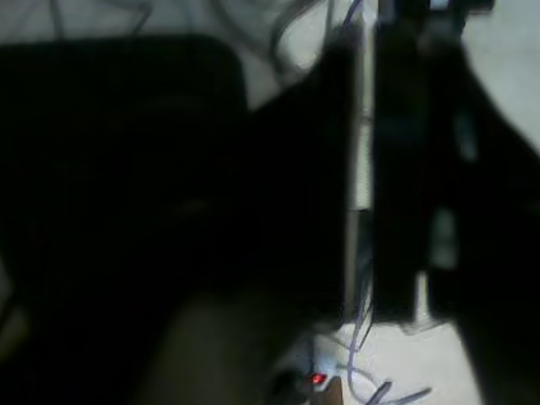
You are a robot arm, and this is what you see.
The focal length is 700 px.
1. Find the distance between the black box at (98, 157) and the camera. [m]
0.583
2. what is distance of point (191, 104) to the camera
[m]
0.558
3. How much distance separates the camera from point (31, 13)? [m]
0.591
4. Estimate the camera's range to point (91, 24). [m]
0.597
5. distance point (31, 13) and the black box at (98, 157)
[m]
0.131
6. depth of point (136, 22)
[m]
0.593
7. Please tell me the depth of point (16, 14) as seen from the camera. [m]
0.592
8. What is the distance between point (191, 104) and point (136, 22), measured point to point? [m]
0.095
